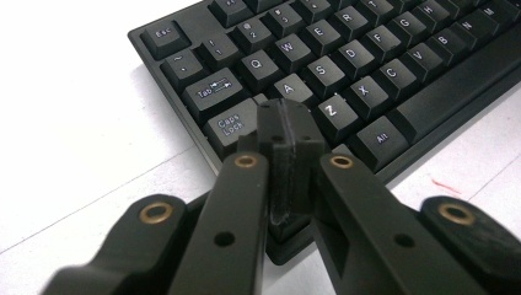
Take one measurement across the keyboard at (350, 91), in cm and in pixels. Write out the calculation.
Physical size ≈ 16.2 cm
Edge pixels: (162, 91), (504, 91)
Apparent size = 504 - 162 = 342 px
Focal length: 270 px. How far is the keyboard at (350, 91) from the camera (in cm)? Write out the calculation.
Depth = focal length * physical size / apparent size = 270 * 16.2 / 342 = 12.8 cm
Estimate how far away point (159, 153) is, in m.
0.123
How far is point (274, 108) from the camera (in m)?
0.093
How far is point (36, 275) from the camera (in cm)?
9.6
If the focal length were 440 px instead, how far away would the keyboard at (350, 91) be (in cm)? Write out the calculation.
Depth = focal length * physical size / apparent size = 440 * 16.2 / 342 = 20.8 cm
